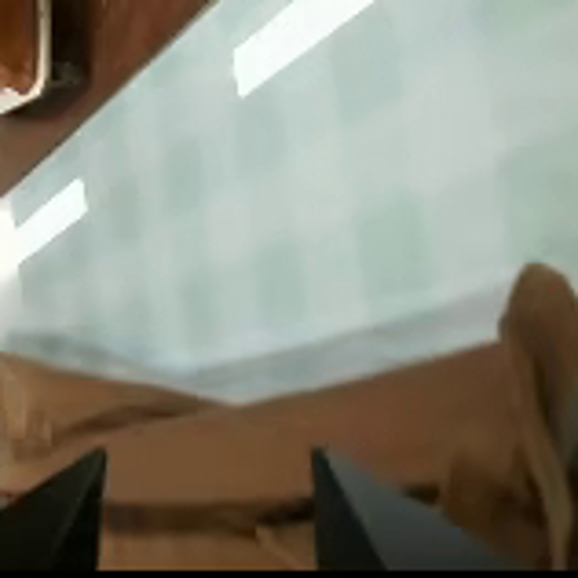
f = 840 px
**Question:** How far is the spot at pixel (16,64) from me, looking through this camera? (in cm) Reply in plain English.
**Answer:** The z-distance from the camera to the spot at pixel (16,64) is 61.7 cm.

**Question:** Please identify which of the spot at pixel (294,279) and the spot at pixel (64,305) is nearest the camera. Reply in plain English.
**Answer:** Looking at the spot at pixel (294,279) and the spot at pixel (64,305), what sits nearer the lens is the spot at pixel (294,279).

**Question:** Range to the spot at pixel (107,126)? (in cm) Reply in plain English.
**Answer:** The distance between the lens and the spot at pixel (107,126) is 54.7 cm.

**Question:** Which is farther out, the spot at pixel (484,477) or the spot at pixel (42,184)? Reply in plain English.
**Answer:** Comparing how far the spot at pixel (484,477) and the spot at pixel (42,184) are from the camera, the farther is the spot at pixel (42,184).

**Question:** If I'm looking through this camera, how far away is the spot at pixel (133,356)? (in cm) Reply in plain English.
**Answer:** Looking through the camera, the spot at pixel (133,356) is about 53.9 cm away.

